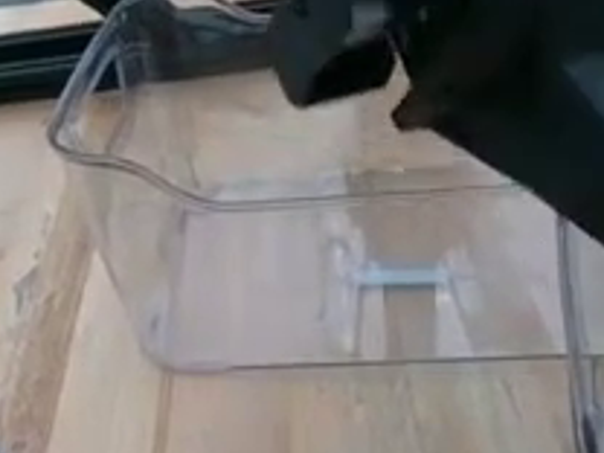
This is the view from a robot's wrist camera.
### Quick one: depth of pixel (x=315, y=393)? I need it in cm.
36.3 cm

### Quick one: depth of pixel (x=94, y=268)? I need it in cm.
44.8 cm

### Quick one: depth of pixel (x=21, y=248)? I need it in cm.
47.0 cm

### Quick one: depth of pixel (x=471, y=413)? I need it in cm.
34.6 cm

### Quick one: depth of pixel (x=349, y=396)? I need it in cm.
36.0 cm

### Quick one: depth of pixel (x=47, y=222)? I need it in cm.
48.9 cm

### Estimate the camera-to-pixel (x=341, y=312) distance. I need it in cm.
40.0 cm

